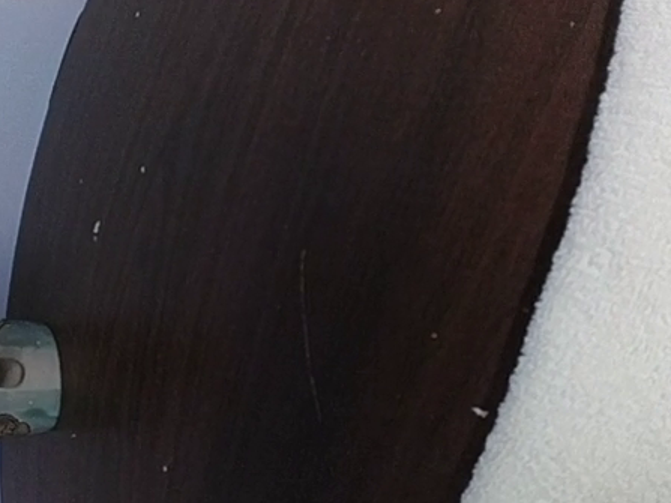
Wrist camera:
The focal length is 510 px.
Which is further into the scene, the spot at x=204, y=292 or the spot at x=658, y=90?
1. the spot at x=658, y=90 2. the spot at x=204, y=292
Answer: 2
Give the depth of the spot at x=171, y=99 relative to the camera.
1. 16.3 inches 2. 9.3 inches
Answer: 2
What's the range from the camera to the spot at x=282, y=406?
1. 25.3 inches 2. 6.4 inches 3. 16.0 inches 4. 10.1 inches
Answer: 2
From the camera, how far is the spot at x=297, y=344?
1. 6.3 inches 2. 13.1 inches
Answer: 1
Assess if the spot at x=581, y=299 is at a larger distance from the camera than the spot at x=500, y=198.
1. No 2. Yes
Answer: 1
